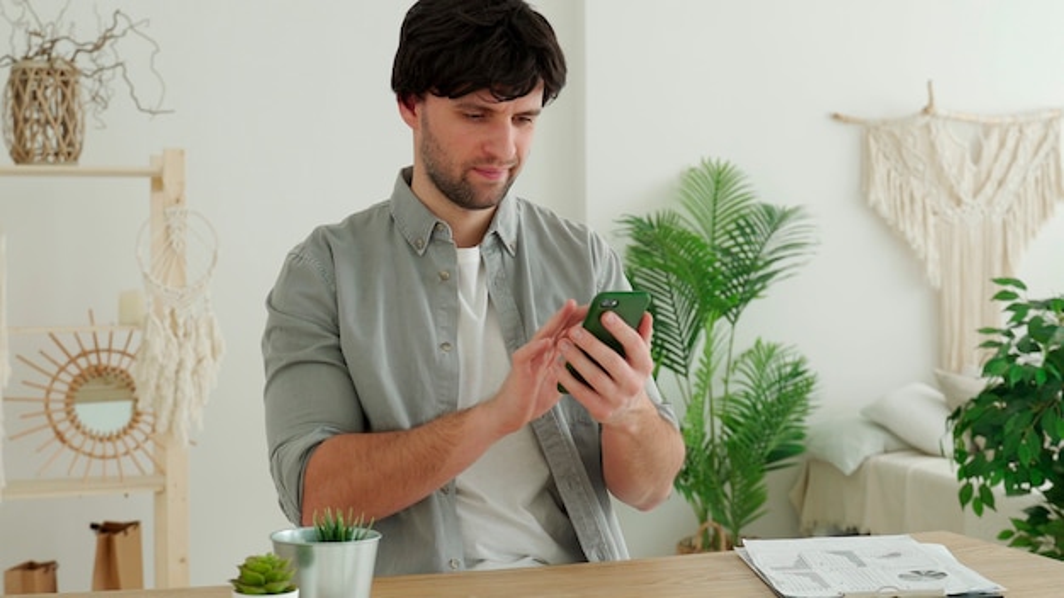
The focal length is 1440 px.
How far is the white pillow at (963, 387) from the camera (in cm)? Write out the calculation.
Opposite edges: (936, 383), (986, 383)
Physical size ≈ 15.9 cm
Apparent size = 986 - 936 = 50 px
Depth = focal length · physical size / apparent size = 1440 · 15.9 / 50 = 457.9 cm
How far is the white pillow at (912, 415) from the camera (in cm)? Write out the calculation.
Opposite edges: (868, 404), (950, 455)
Physical size ≈ 31.1 cm
Apparent size = √((950 - 868)² + (455 - 404)²) = 97 px
Depth = focal length · physical size / apparent size = 1440 · 31.1 / 97 = 461.7 cm
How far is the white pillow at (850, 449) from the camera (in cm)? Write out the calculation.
Opposite edges: (804, 454), (908, 447)
Physical size ≈ 33.6 cm
Apparent size = √((908 - 804)² + (454 - 447)²) = 104 px
Depth = focal length · physical size / apparent size = 1440 · 33.6 / 104 = 465.2 cm
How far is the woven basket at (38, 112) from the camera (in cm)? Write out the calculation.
Opposite edges: (43, 59), (43, 165)
Physical size ≈ 27.4 cm
Apparent size = 165 - 59 = 106 px
Depth = focal length · physical size / apparent size = 1440 · 27.4 / 106 = 372.2 cm
